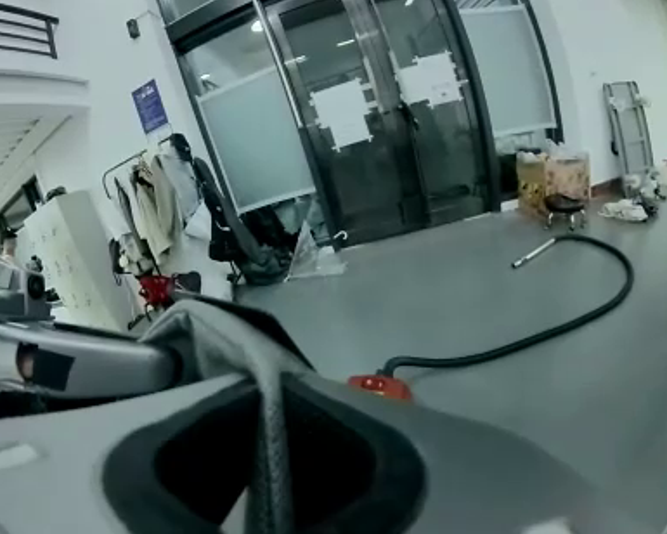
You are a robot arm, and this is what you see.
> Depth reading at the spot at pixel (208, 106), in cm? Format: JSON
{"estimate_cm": 206}
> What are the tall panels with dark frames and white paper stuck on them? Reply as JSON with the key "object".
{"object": "glass doors"}
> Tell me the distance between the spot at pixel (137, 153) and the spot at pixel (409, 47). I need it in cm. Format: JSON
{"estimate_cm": 267}
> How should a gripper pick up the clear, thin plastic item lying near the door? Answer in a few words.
Gently, without crushing it
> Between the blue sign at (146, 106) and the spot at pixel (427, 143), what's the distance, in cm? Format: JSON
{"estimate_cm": 264}
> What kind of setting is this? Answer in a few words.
An indoor room with a grey floor
